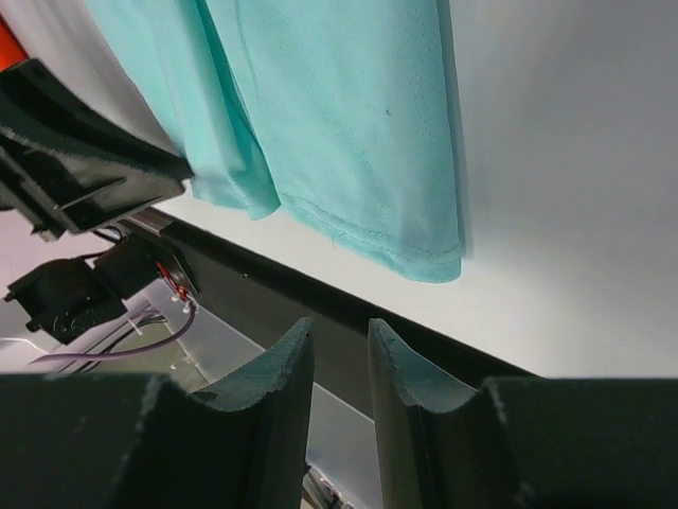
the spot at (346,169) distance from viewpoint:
187 mm
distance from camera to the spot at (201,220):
394 mm
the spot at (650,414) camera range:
37 mm
